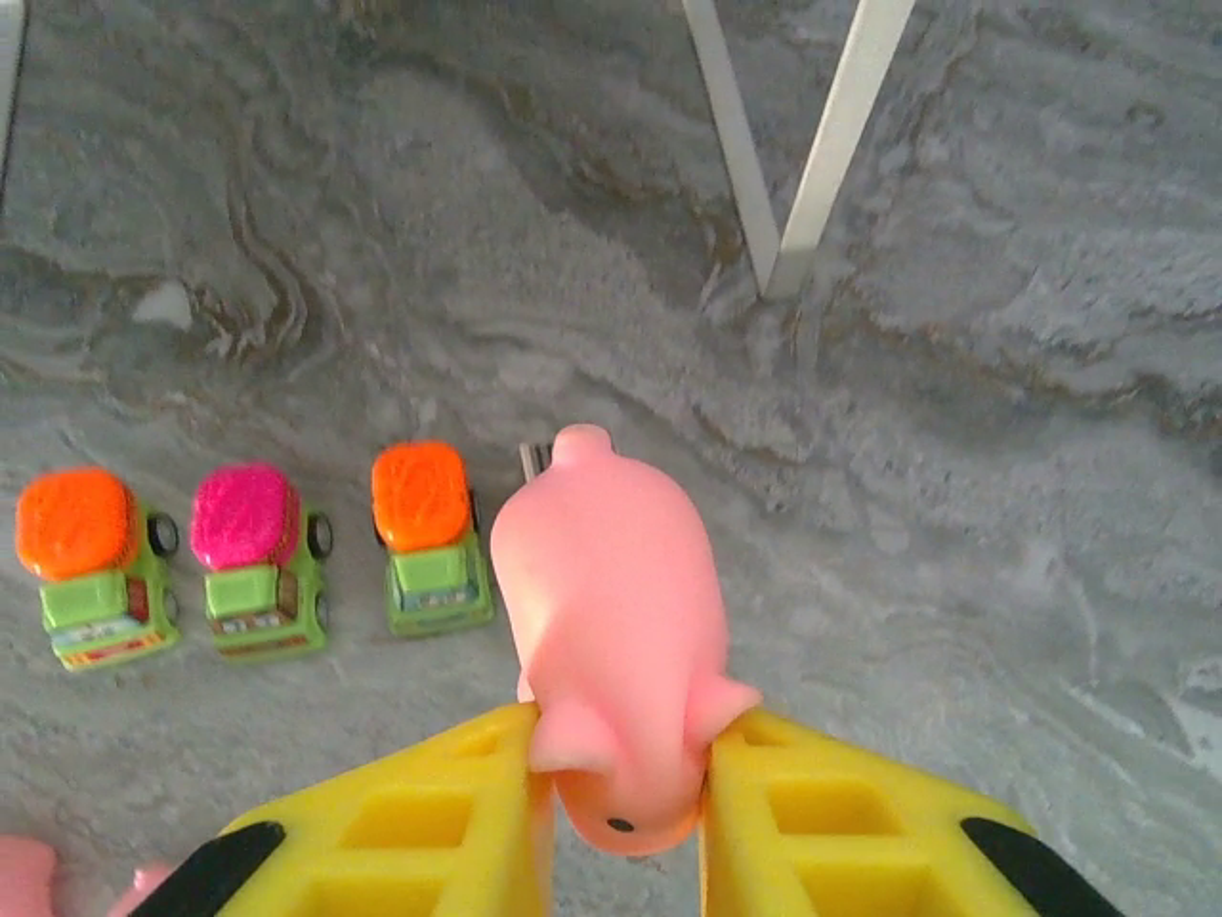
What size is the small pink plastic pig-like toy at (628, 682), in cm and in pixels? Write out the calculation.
True span ≈ 5.1 cm
Endpoints: (553, 450), (680, 840)
Apparent span = √((680 − 553)² + (840 − 450)²) = 410 px
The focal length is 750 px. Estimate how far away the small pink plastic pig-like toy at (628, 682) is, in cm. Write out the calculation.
Distance from the camera = focal length × true span ÷ apparent span = 750 × 5.1 ÷ 410 = 9.3 cm
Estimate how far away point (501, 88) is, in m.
0.295
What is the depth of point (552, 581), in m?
0.090
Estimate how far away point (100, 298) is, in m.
0.262
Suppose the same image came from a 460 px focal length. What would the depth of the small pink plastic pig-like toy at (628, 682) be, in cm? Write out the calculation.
Distance from the camera = focal length × true span ÷ apparent span = 460 × 5.1 ÷ 410 = 5.7 cm
